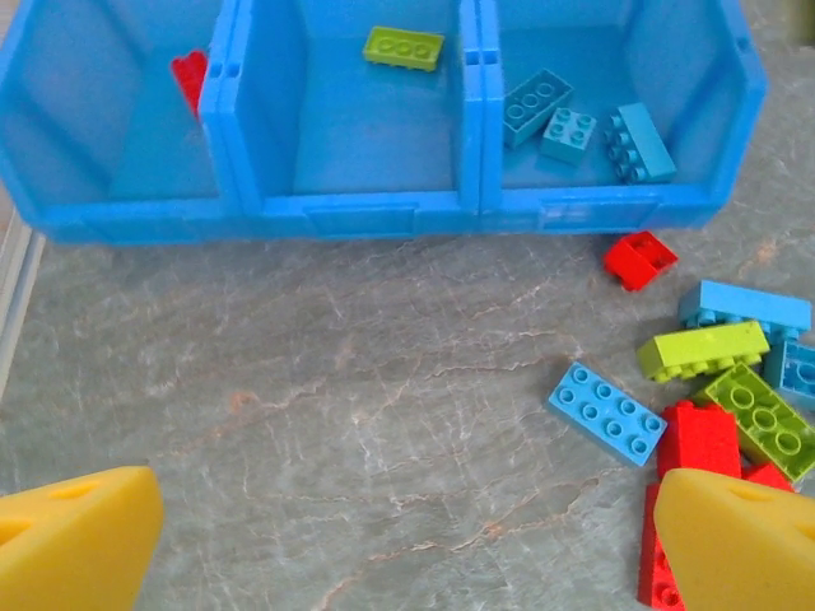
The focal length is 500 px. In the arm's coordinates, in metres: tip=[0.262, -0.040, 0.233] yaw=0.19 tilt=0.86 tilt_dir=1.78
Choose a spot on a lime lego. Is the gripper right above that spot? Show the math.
Lime lego: at (404, 47)
Where the gripper would land: (421, 514)
Error right in the image ≈ -0.008 m
Error up in the image ≈ 0.373 m
Image right, in the arm's axes = (cos(yaw), sin(yaw)) = (cos(0.19), sin(0.19)) = (0.982, 0.189)
Image up, in the arm's axes = (-sin(yaw), cos(yaw)) = (-0.189, 0.982)
Move = error right × image right + error up × image up = -0.008 × (0.982, 0.189) + 0.373 × (-0.189, 0.982) = (-0.078, 0.365) m
Target = tip + move = (0.262, -0.040) + (-0.078, 0.365) = (0.184, 0.325) m
Distance to move = √((-0.078)² + 0.365²) = 0.373 m
Lined up (within 0.02 m)? 0.373 ≥ 0.02, so no
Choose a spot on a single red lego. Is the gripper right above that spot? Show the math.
Single red lego: at (639, 259)
Where the gripper would land: (421, 514)
Error right in the image ≈ 0.142 m
Error up in the image ≈ 0.149 m
Image right, in the arm's axes = (cos(yaw), sin(yaw)) = (cos(0.19), sin(0.19)) = (0.982, 0.189)
Image up, in the arm's axes = (-sin(yaw), cos(yaw)) = (-0.189, 0.982)
Move = error right × image right + error up × image up = 0.142 × (0.982, 0.189) + 0.149 × (-0.189, 0.982) = (0.111, 0.173) m
Target = tip + move = (0.262, -0.040) + (0.111, 0.173) = (0.373, 0.133) m
Distance to move = √(0.111² + 0.173²) = 0.206 m
Lined up (within 0.02 m)? 0.206 ≥ 0.02, so no
